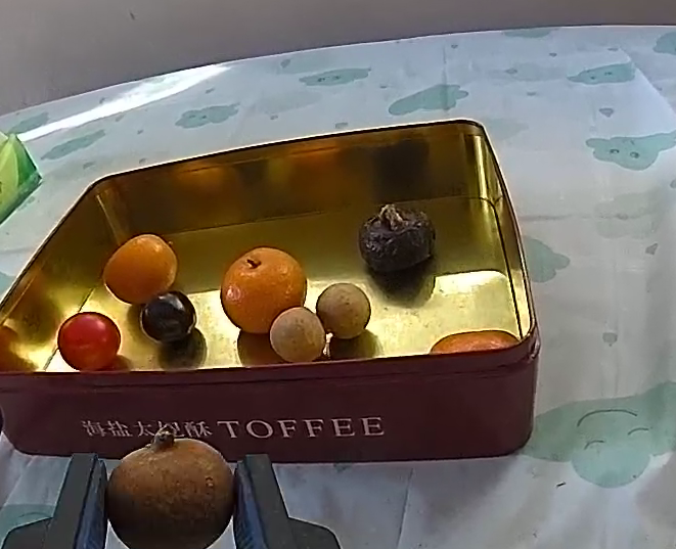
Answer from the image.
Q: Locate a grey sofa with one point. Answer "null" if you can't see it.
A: null
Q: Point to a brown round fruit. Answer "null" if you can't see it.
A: (170, 503)
